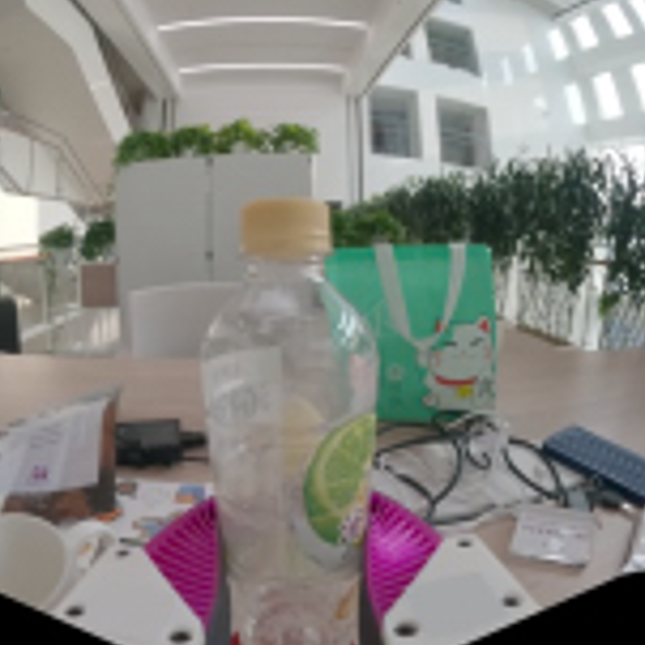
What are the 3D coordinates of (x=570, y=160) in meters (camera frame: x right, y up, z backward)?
(1.925, 1.262, -2.167)

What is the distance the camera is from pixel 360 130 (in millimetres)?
6765

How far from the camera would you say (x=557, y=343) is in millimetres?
2514

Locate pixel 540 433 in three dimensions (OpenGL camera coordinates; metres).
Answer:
(0.328, -0.158, -0.469)

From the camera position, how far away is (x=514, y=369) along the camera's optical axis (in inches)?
30.20

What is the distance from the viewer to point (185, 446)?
41.7 cm

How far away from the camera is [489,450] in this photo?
39.4cm

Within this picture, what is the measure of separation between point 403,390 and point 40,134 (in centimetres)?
620.9

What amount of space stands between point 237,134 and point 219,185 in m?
0.501

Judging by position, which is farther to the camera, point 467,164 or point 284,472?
point 467,164

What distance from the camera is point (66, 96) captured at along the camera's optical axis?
4011 mm

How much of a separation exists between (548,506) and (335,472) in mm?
341

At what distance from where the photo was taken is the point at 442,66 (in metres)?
5.336

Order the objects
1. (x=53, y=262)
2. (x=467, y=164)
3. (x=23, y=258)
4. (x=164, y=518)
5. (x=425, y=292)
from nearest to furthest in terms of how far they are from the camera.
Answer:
(x=164, y=518), (x=425, y=292), (x=53, y=262), (x=23, y=258), (x=467, y=164)

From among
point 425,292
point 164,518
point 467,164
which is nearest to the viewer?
point 164,518

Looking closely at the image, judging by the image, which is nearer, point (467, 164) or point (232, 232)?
point (232, 232)

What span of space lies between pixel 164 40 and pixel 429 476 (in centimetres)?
819.3

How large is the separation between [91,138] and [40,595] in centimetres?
717.6

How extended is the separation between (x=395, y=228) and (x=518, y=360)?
2.357 metres

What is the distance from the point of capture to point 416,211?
453.1 centimetres

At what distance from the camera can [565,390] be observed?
62.8 cm

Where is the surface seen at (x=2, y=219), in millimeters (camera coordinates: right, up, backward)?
(-3900, 1368, -3184)

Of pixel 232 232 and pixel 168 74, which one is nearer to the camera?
pixel 232 232
